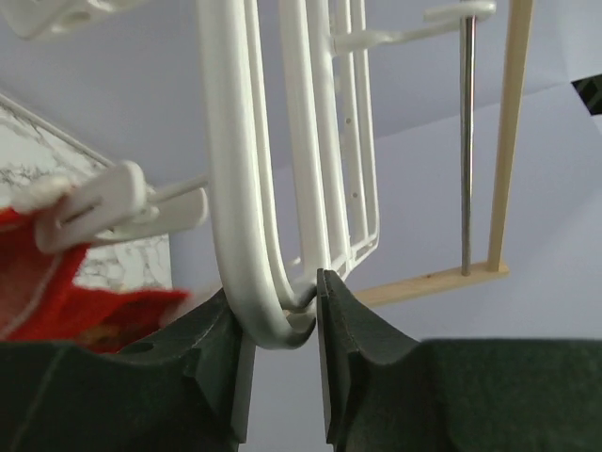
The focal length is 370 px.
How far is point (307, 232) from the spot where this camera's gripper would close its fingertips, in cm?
2.8

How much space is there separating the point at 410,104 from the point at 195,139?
442mm

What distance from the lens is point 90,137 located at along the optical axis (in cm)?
66.5

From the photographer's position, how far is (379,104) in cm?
73.3

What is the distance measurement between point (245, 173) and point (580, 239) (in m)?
0.772

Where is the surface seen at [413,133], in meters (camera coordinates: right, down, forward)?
(0.243, -0.216, 0.817)

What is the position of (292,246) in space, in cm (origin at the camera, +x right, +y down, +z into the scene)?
(-2.7, 3.5, 83.1)

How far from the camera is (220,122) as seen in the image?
3.59 inches

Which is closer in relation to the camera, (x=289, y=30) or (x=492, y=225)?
(x=289, y=30)

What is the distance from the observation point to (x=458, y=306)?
0.687m

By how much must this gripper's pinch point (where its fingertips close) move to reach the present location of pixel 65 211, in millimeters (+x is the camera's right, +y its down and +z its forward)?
(-92, -27, 2)

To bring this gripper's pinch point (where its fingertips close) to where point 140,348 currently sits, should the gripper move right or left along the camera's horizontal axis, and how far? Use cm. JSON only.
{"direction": "left", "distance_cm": 2.5}

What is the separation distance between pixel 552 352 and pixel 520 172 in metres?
0.817

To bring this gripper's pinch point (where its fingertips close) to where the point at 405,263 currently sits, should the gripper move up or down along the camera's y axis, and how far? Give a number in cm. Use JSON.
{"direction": "down", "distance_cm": 4.6}

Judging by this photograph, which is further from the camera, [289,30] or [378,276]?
[378,276]

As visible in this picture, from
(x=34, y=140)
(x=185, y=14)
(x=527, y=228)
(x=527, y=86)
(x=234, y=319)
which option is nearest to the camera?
(x=234, y=319)

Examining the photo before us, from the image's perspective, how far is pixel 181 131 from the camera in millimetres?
699

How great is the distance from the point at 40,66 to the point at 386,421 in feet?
2.127

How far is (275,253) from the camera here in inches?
4.15

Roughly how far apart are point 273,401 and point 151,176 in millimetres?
552

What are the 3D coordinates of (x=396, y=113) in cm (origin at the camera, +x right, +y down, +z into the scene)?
(19.4, -24.6, 77.3)

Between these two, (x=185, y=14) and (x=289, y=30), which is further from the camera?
(x=185, y=14)

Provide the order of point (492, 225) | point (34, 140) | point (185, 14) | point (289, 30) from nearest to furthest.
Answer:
point (289, 30) → point (492, 225) → point (185, 14) → point (34, 140)

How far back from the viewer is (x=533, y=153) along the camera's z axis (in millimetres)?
734

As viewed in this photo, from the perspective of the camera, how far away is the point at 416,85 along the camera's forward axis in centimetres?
69.9

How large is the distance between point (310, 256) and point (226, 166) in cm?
8.1

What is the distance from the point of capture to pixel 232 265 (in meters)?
0.099
